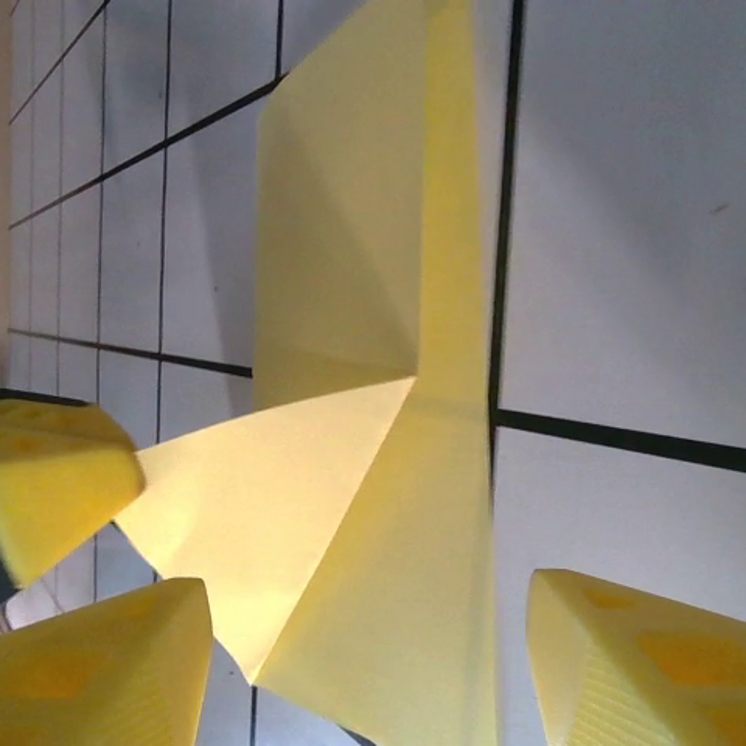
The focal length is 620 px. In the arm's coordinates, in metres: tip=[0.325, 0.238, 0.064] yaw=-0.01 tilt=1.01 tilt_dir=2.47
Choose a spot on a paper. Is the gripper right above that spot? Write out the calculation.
Paper: at (353, 606)
Going straight down, the gripper lands at: (562, 557)
Error right in the image ≈ -0.071 m
Error up in the image ≈ -0.025 m
Image right, in the arm's axes = (cos(yaw), sin(yaw)) = (cos(-0.01), sin(-0.01)) = (1.000, -0.010)
Image up, in the arm's axes = (-sin(yaw), cos(yaw)) = (0.010, 1.000)
Move = error right × image right + error up × image up = -0.071 × (1.000, -0.010) + (-0.025) × (0.010, 1.000) = (-0.071, -0.024) m
New position = tip + move = (0.325, 0.238) + (-0.071, -0.024) = (0.254, 0.214) m
Distance to move = √((-0.071)² + (-0.024)²) = 0.075 m
Lined up (within 0.02 m)? 0.075 ≥ 0.02, so no
